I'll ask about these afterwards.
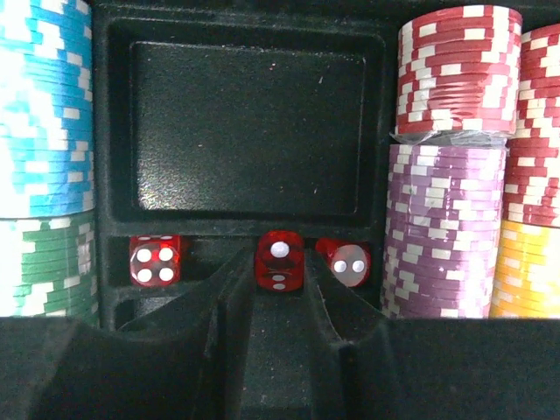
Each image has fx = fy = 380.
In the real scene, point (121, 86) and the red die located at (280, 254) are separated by 8.4 centimetres, point to point.
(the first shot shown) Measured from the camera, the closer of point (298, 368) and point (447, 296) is point (447, 296).
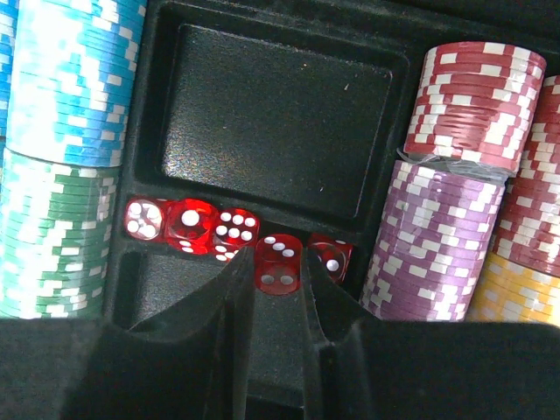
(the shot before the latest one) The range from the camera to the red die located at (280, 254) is 13.8 centimetres.
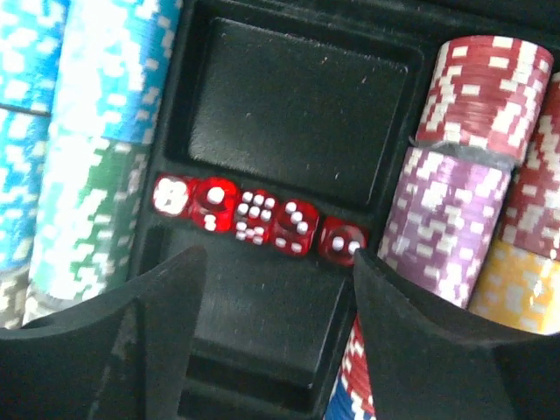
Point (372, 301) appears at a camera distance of 11.5 centimetres.
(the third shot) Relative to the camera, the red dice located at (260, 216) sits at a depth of 16.5 centimetres.
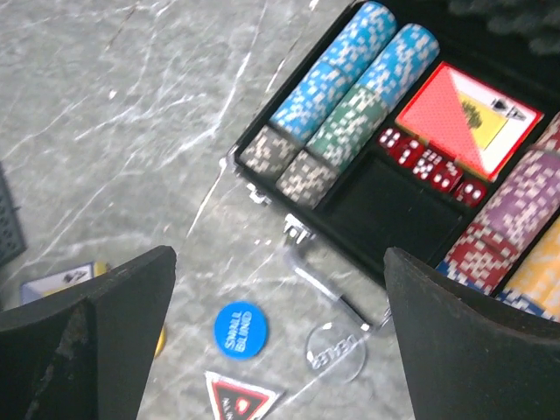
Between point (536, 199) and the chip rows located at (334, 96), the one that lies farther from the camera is the chip rows located at (334, 96).
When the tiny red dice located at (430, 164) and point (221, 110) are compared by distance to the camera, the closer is the tiny red dice located at (430, 164).
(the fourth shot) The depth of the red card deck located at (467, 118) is 30.2 centimetres.
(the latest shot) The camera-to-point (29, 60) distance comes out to 50.4 centimetres.
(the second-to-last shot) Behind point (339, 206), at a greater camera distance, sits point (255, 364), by 2.9 centimetres.
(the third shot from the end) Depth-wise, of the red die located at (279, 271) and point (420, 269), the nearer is point (420, 269).
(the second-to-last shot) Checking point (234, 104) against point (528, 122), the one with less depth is point (528, 122).
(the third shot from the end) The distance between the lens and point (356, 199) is 16.6 centimetres.
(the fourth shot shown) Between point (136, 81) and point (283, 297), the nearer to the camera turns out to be point (283, 297).
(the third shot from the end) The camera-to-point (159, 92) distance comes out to 15.7 centimetres.
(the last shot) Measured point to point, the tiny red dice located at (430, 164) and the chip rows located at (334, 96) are 10.1 centimetres apart.
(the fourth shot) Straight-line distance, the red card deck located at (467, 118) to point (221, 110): 23.8 centimetres.
